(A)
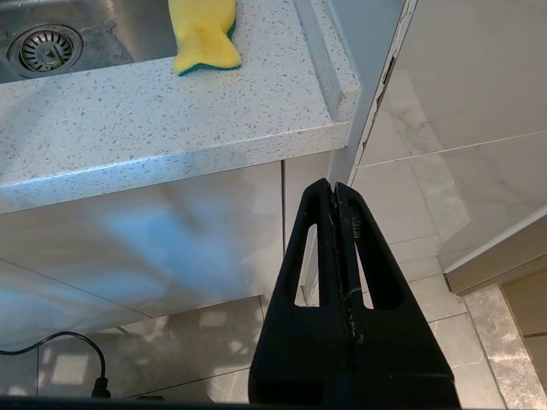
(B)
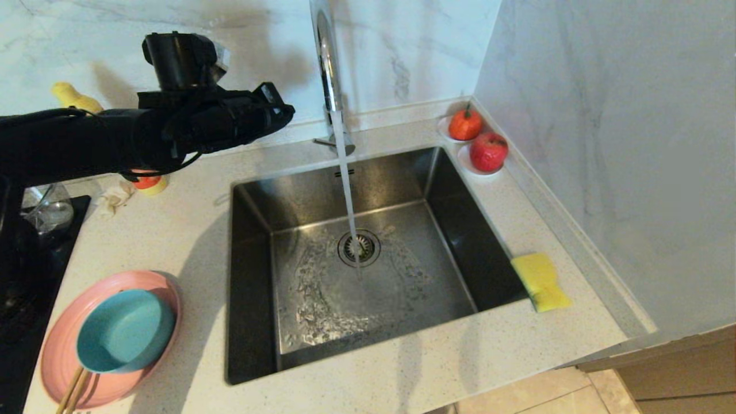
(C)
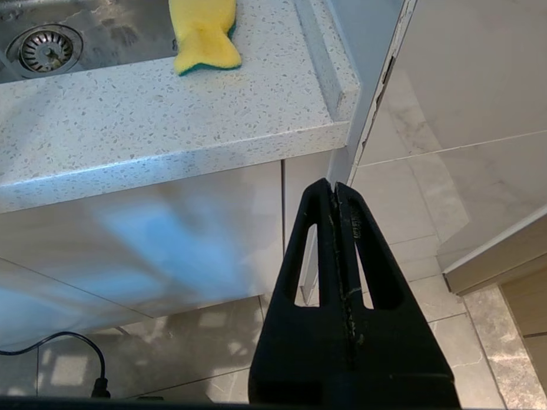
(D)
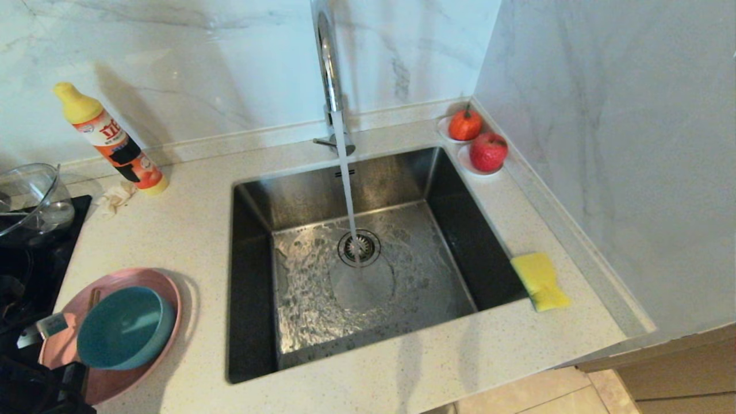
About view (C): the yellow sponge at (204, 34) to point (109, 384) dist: 38 inches.
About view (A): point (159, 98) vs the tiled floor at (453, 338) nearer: Point (159, 98).
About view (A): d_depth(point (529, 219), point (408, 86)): 15 inches.
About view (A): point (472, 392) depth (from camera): 34 inches.
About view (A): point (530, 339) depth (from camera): 34 inches.
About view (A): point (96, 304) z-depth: 30 inches.
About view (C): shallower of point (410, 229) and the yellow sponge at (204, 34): The yellow sponge at (204, 34).
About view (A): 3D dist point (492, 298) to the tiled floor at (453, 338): 6 inches.
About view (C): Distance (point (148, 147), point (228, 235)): 11 inches.
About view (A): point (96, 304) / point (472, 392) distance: 34 inches.
